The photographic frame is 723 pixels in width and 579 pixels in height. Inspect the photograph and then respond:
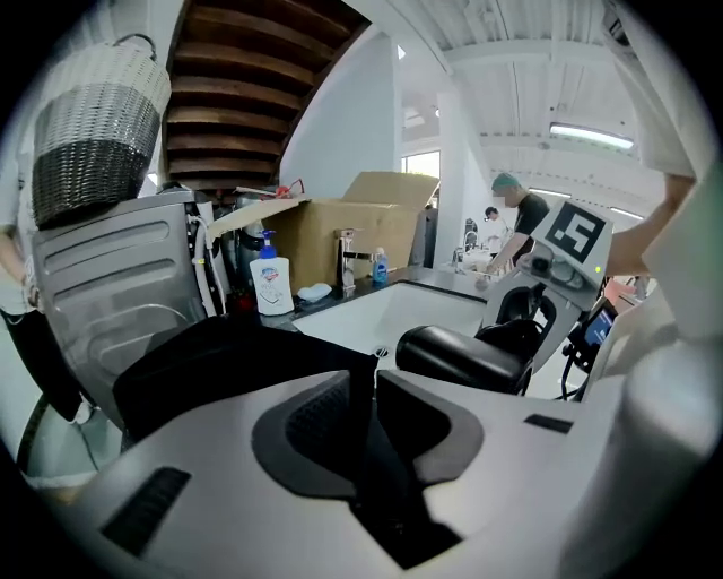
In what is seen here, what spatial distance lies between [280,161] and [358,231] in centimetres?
196.1

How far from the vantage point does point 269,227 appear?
627mm

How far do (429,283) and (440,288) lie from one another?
0.051m

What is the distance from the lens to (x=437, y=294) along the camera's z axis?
0.528 meters

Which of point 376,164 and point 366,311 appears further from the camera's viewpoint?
point 376,164

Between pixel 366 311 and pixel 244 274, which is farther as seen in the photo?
pixel 244 274

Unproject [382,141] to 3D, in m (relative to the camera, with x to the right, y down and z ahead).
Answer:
(0.123, -0.950, 0.902)

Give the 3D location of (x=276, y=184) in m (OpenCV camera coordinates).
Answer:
(-1.142, -1.364, 1.899)

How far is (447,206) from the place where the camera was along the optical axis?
58.46 inches

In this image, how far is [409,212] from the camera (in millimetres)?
681

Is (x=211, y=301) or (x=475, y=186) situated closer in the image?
(x=211, y=301)

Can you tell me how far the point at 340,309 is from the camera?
431 millimetres

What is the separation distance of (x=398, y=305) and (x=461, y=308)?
206 mm

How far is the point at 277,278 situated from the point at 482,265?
1.543m

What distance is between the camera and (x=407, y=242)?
0.766m

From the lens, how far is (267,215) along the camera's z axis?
32.1 cm

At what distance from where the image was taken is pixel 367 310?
51.2 centimetres
